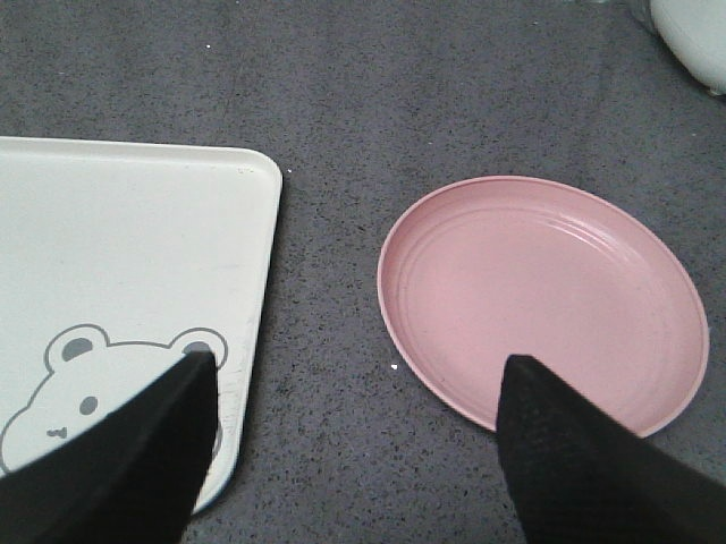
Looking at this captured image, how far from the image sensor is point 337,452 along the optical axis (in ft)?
0.997

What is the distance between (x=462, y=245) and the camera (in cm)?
38.9

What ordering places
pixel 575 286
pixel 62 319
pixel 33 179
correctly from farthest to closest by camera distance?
pixel 33 179, pixel 575 286, pixel 62 319

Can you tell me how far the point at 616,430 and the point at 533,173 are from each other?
38.9 cm

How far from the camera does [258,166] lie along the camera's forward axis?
430 millimetres

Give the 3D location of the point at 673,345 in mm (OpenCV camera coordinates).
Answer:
(183, 54, 336)

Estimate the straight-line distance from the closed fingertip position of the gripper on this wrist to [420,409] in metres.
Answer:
0.212

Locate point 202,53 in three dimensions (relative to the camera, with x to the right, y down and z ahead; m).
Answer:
(-0.154, -0.191, 0.539)

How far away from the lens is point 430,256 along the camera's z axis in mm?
380

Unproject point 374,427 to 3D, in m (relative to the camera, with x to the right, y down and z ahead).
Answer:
(0.006, 0.097, 0.313)

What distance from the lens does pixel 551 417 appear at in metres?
0.091

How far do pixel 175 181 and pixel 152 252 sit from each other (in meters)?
0.066

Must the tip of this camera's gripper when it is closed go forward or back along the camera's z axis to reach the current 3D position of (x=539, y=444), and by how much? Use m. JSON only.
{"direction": "back", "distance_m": 0.027}

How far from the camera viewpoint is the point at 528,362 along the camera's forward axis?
0.112m

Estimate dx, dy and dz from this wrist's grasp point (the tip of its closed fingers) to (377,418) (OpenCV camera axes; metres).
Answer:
(0.007, 0.063, 0.196)

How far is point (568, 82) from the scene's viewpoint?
54.0cm

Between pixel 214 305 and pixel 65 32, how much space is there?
1.232 feet

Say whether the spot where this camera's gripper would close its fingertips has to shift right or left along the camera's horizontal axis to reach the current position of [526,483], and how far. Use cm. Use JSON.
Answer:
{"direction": "right", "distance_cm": 2.9}

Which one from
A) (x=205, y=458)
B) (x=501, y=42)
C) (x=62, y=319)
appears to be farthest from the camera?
(x=501, y=42)

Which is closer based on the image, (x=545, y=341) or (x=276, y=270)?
(x=545, y=341)

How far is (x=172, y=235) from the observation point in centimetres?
38.7

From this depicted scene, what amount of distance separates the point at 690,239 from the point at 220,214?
34.2cm

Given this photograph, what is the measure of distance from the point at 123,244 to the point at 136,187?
5.3 cm

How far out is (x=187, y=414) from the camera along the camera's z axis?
3.62 inches

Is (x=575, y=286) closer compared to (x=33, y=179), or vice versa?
(x=575, y=286)

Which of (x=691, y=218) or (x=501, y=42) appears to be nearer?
(x=691, y=218)

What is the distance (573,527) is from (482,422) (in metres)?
0.218
